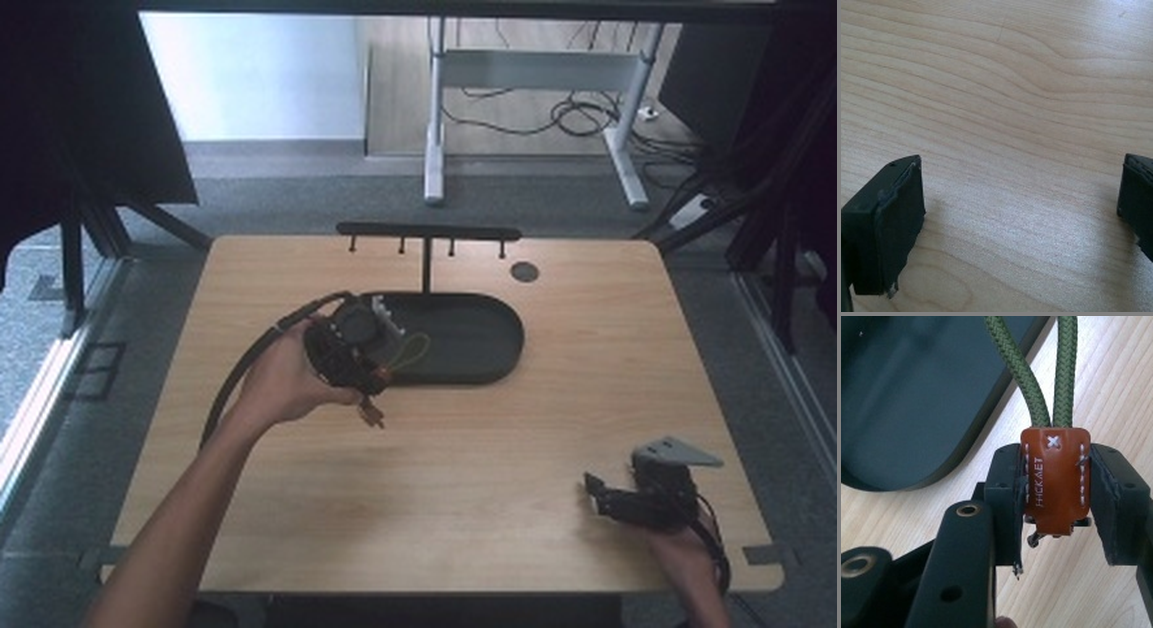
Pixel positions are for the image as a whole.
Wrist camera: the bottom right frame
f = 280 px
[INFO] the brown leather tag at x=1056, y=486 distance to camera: 9.4 cm.
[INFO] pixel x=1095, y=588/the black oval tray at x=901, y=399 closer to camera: Pixel x=1095, y=588.
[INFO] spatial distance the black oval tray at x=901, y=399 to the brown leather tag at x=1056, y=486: 22.4 cm.
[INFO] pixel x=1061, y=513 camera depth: 9.5 cm.
